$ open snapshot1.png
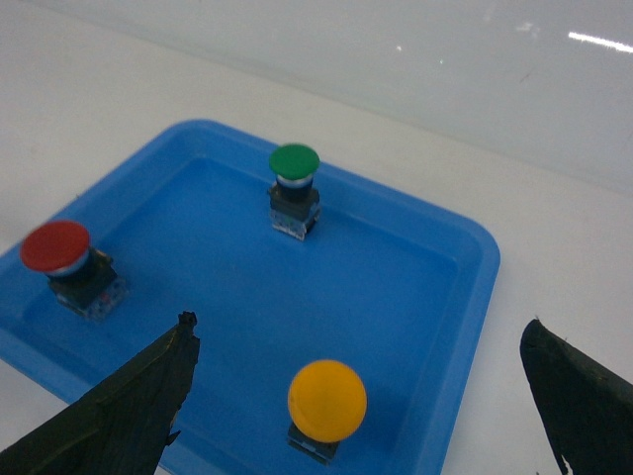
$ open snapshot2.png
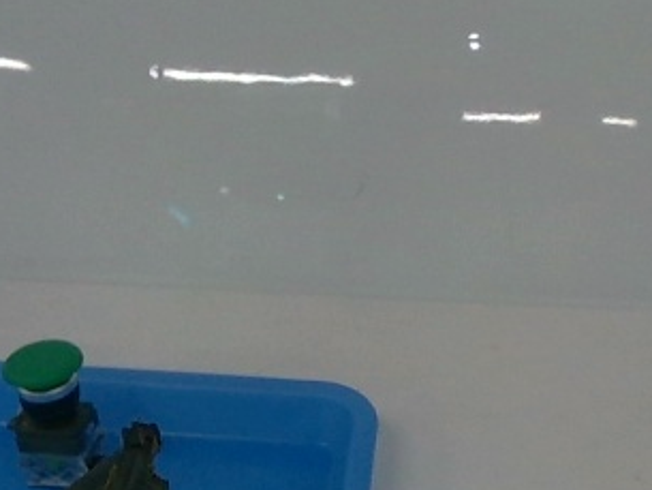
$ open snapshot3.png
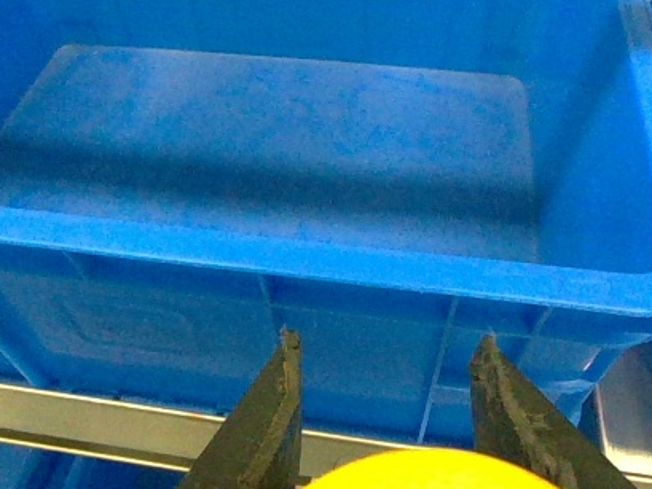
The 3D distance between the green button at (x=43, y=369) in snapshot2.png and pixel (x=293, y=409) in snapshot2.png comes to 13.4 cm.
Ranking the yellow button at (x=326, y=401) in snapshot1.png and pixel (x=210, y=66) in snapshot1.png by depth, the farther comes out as pixel (x=210, y=66) in snapshot1.png.
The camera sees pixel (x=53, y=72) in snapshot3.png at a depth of 52.5 cm.
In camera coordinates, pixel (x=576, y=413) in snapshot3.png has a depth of 28.4 cm.
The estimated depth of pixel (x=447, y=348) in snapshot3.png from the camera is 23.5 cm.
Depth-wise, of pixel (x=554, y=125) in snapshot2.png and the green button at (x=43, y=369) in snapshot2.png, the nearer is the green button at (x=43, y=369) in snapshot2.png.
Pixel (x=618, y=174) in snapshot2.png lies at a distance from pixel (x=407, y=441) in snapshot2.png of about 27.7 cm.
